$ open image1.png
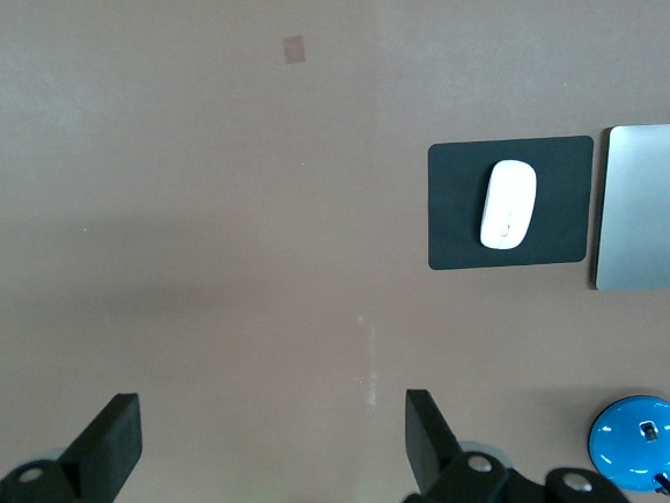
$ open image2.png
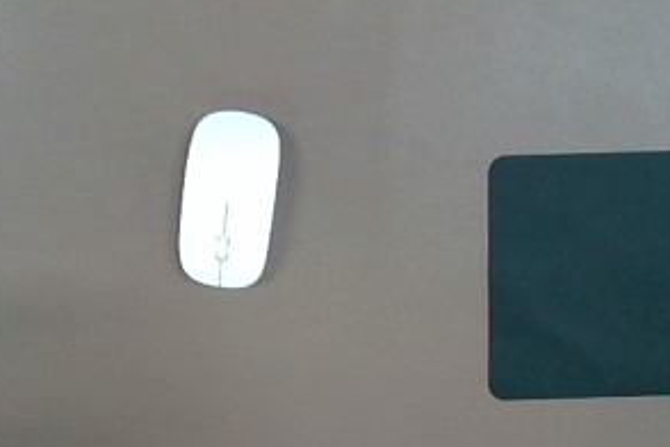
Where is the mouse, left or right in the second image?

left

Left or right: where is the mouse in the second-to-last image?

right

